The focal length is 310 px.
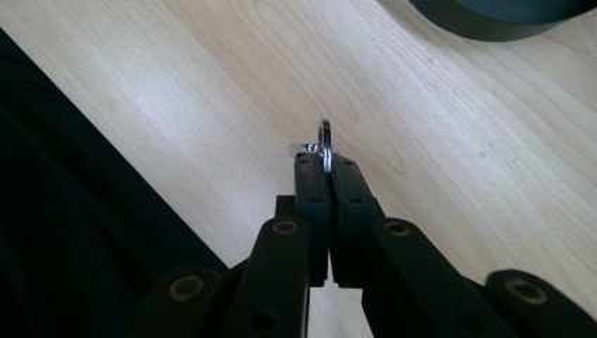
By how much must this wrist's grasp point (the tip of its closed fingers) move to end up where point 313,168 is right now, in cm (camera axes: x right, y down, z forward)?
(-0.3, -0.9, -0.5)

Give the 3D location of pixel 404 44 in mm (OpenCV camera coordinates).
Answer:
(70, -82, 199)

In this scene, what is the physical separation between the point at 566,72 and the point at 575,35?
0.023 metres

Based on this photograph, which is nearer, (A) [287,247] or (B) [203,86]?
(A) [287,247]

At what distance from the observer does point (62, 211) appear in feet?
0.711

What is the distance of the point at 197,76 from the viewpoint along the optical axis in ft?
0.671

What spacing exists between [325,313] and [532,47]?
0.225 meters

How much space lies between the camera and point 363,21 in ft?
0.651

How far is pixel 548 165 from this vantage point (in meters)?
0.202

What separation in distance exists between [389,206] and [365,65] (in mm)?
95

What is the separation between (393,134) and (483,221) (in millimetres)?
86

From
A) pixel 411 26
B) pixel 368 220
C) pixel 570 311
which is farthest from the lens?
pixel 411 26

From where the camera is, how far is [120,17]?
20.3cm

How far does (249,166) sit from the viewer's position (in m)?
0.208

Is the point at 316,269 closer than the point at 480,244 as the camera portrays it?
Yes

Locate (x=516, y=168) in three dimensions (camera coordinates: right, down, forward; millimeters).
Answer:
(146, -1, 203)

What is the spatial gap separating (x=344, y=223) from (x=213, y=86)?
0.158m

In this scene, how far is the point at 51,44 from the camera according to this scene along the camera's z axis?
205 mm

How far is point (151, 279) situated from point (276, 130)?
14.0 centimetres

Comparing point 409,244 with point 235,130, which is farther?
point 235,130

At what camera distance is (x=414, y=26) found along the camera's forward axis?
19.8 cm

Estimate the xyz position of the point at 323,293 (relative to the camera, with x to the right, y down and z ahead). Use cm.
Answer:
(1.8, 8.7, 21.4)

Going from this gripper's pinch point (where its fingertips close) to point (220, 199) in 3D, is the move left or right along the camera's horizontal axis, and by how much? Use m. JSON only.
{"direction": "left", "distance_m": 0.062}

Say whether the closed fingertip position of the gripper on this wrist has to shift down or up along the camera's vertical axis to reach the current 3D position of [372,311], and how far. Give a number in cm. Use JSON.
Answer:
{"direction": "down", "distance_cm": 2.7}

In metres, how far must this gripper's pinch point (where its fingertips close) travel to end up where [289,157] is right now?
0.098

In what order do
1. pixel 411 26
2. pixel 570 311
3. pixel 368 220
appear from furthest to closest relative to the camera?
pixel 411 26
pixel 368 220
pixel 570 311

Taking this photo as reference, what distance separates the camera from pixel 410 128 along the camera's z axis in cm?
20.3
